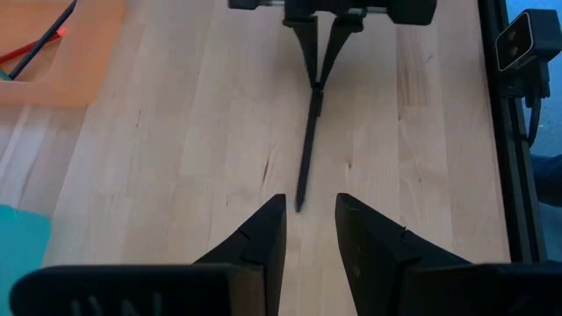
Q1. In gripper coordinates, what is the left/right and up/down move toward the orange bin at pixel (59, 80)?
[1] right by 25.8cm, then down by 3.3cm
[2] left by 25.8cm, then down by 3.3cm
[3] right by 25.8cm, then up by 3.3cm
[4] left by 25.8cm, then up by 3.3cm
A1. [4]

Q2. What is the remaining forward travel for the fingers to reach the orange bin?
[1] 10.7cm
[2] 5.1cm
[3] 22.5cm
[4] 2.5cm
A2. [3]

